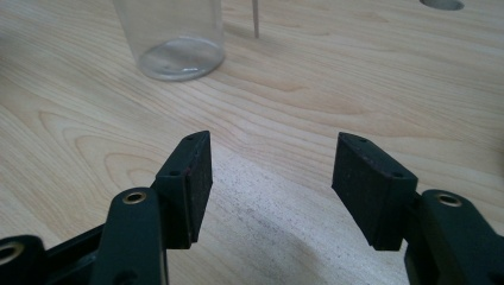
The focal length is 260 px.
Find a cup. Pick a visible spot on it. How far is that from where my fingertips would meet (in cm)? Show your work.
Where the fingertips would meet: pixel (272, 157), depth ~ 11.2 cm
Cup: pixel (172, 27), depth ~ 17.9 cm
Ahead = object depth - fingertip depth = 17.9 - 11.2 = 6.7 cm
Right of the fingertips ~ -6.3 cm
Down from the fingertips ~ -8.6 cm
Distance = sqrt(ahead**2 + right**2 + down**2) = sqrt(6.7**2 + (-6.3)**2 + (-8.6)**2) = 12.6 cm
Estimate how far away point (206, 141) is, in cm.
9.6
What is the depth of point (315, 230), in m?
0.128
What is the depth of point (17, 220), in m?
0.133
